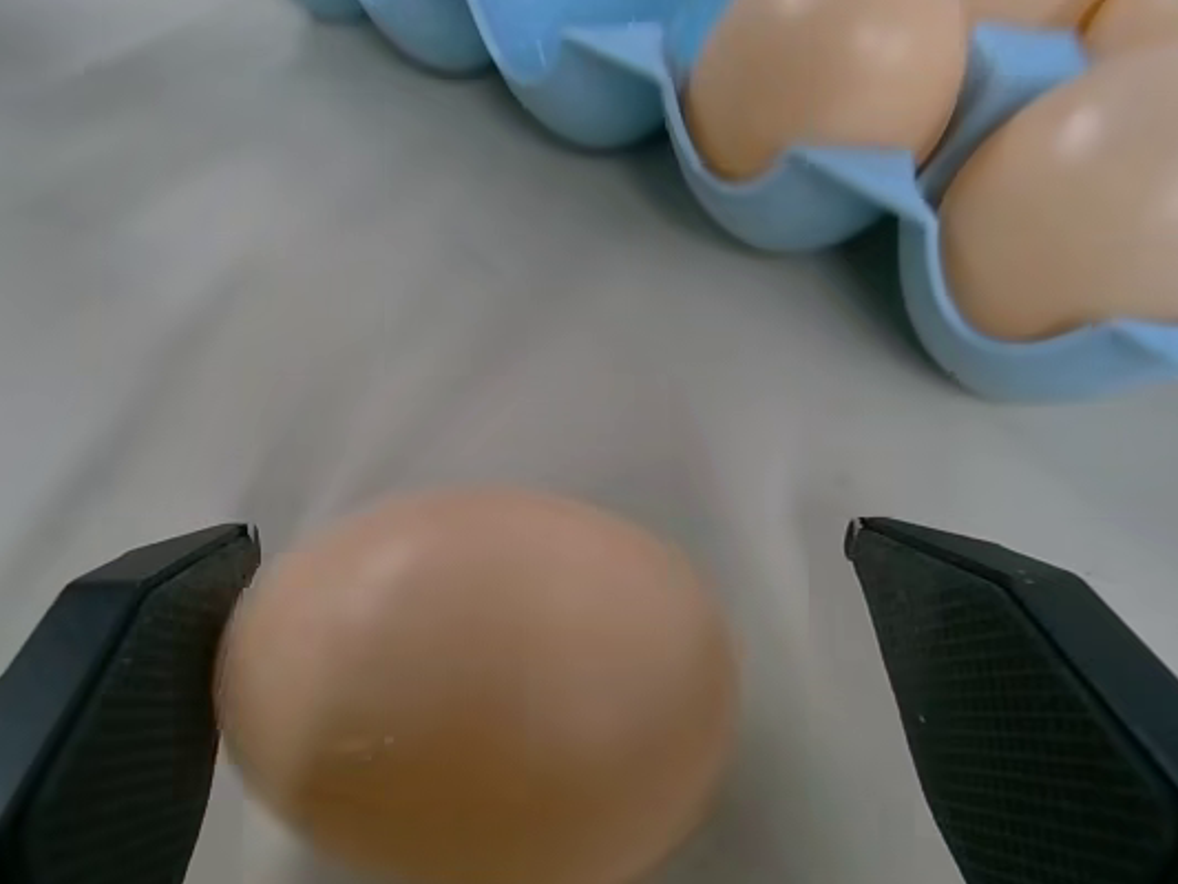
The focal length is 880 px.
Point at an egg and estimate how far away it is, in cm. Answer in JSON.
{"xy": [478, 686], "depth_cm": 7.5}
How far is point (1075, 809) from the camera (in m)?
0.064
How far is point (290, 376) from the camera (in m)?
0.147
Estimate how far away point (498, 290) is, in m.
0.157
